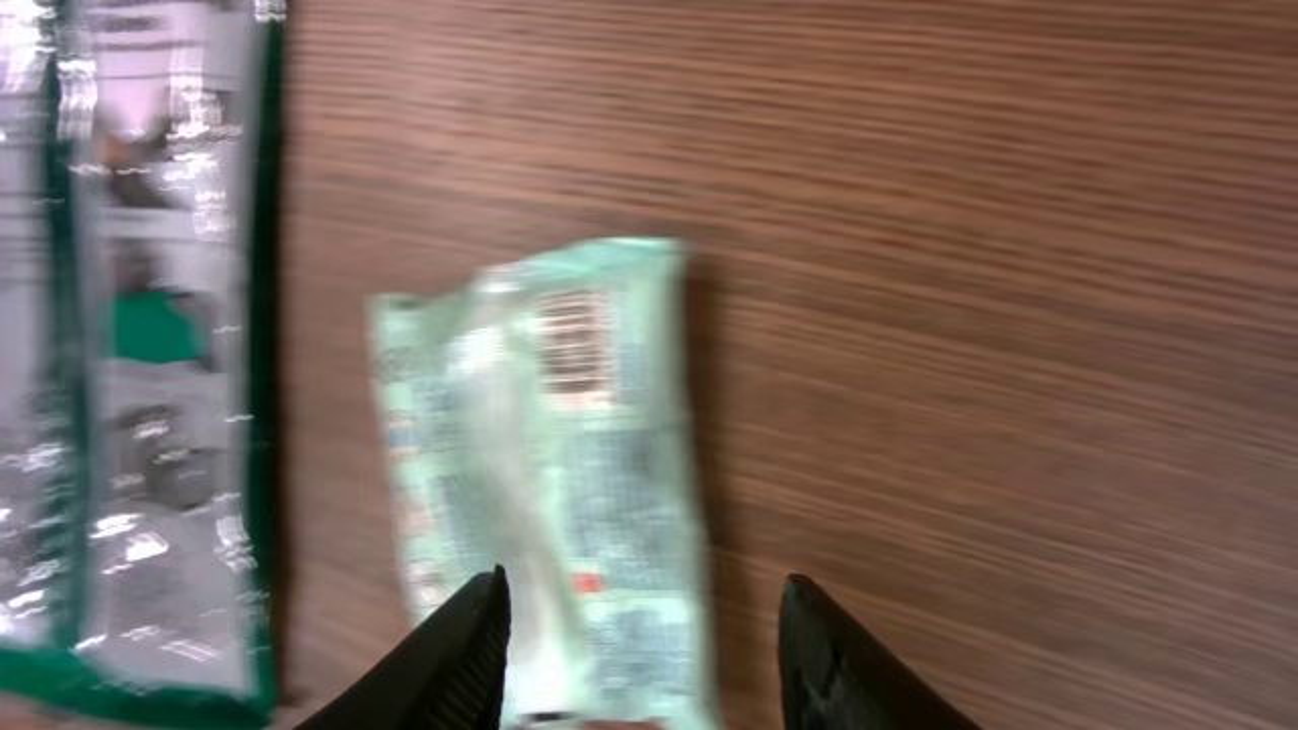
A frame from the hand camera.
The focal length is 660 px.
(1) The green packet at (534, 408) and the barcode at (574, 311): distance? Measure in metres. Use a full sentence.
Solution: The direct distance between the green packet at (534, 408) and the barcode at (574, 311) works out to 0.025 m.
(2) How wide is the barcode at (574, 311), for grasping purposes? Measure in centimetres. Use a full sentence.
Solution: The barcode at (574, 311) is roughly 1.7 cm across.
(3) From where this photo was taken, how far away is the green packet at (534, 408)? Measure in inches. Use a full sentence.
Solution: From the lens, the green packet at (534, 408) is about 6.1 in away.
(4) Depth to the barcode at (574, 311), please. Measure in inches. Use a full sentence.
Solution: The barcode at (574, 311) lies at roughly 6.0 in from the camera.
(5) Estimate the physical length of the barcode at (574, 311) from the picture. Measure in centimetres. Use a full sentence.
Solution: Based on the photo, the length of the barcode at (574, 311) is estimated at 2.7 cm.
